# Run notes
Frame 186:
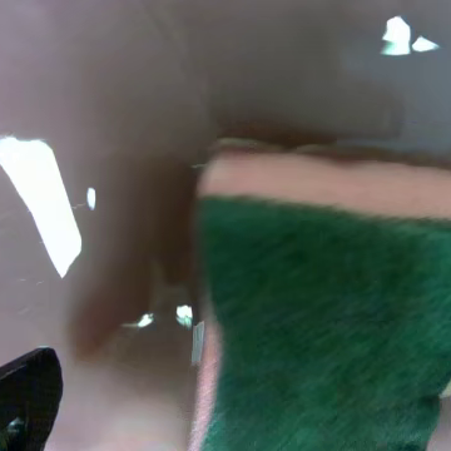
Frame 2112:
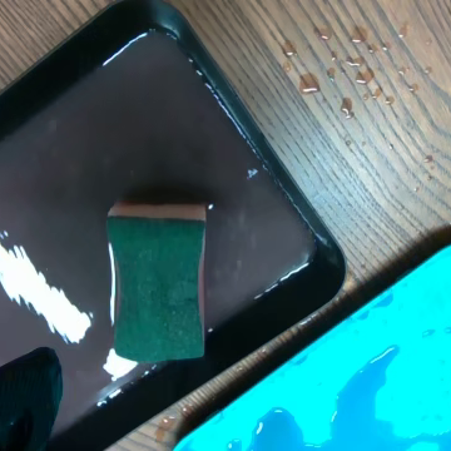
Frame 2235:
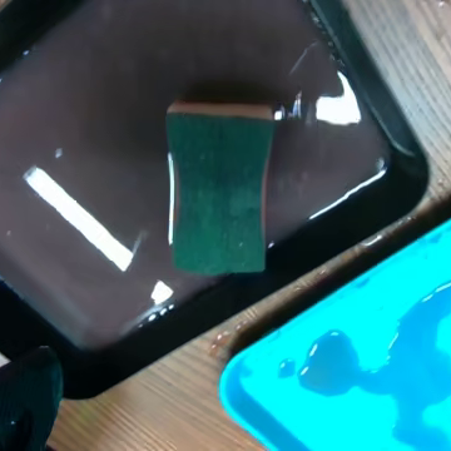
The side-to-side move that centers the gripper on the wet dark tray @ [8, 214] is 6.1 inches left.
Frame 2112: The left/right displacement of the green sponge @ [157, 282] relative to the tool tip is 2.2 inches left.
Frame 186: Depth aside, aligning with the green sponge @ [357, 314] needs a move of 0.7 inches right and 1.1 inches up.
